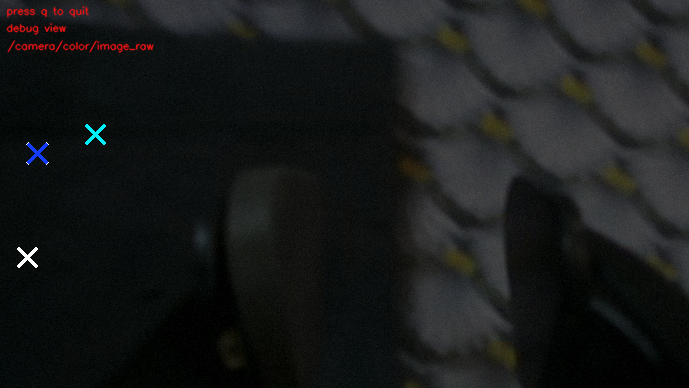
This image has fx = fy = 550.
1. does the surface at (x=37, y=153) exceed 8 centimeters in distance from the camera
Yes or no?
yes
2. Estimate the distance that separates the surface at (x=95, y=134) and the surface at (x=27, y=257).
approx. 3.7 centimeters
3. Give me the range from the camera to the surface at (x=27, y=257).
approx. 15.6 centimeters
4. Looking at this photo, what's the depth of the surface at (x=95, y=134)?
approx. 16.1 centimeters
